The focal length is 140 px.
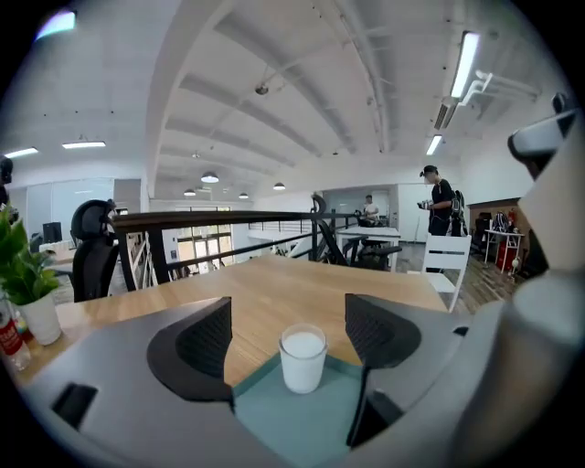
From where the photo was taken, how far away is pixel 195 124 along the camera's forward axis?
285.1cm

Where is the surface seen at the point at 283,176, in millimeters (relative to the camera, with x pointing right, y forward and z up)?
(-388, 7023, 2918)

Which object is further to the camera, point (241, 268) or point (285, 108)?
point (285, 108)

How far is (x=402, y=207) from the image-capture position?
4.257m

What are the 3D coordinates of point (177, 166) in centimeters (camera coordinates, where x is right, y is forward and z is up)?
(-472.0, 447.6, 271.2)

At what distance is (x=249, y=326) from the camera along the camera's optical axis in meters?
0.252

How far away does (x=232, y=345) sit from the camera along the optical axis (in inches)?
7.81

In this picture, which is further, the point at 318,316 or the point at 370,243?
the point at 370,243

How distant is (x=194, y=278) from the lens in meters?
0.460

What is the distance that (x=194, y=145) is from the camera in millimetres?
3694

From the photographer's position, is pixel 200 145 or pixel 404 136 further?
pixel 200 145

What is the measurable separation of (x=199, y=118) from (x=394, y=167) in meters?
6.525

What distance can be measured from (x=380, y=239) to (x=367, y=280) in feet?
4.482

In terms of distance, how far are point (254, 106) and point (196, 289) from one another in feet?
13.458

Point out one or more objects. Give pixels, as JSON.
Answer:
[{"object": "cup", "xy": [302, 357]}]

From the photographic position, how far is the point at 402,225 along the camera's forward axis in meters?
4.308

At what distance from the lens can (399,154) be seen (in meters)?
3.970

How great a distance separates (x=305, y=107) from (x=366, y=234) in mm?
3463
